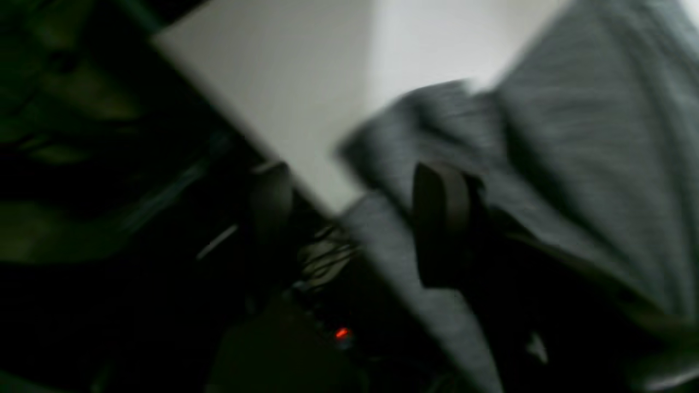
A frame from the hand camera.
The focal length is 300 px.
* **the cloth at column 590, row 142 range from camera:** 217 mm
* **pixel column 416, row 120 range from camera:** 203 mm
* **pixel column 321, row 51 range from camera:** 204 mm
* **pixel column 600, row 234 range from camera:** 206 mm
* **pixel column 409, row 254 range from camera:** 186 mm
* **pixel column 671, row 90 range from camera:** 235 mm
